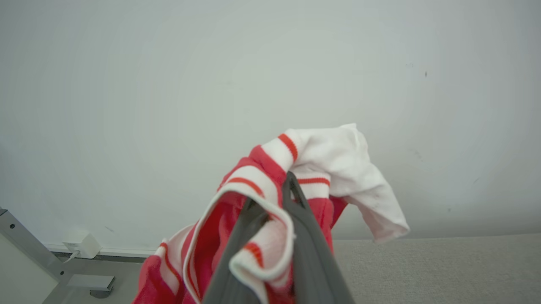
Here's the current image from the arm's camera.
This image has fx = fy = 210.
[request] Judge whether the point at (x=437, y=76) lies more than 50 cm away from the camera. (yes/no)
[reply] No
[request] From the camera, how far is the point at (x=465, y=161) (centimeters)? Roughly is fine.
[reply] 40 cm
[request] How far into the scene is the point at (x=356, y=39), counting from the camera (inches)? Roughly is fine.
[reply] 13 in
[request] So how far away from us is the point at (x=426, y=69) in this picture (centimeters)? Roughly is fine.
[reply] 34 cm
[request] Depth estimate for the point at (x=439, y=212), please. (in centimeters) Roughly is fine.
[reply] 48 cm
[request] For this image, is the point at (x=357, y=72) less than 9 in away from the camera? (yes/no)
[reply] No
